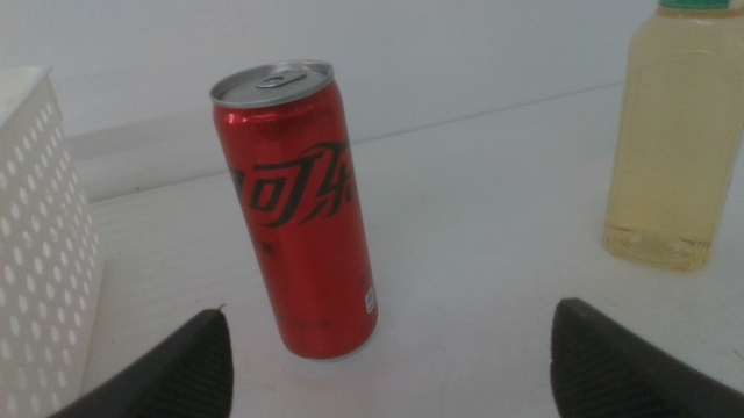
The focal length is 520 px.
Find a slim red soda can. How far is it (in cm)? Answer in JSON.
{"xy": [298, 209], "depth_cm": 21.9}
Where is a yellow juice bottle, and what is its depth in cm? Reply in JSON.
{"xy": [678, 132], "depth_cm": 27.2}
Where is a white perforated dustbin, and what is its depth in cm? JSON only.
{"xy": [42, 267], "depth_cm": 26.7}
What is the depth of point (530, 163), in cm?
46.3
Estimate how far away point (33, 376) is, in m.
0.24
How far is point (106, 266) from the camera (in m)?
0.40
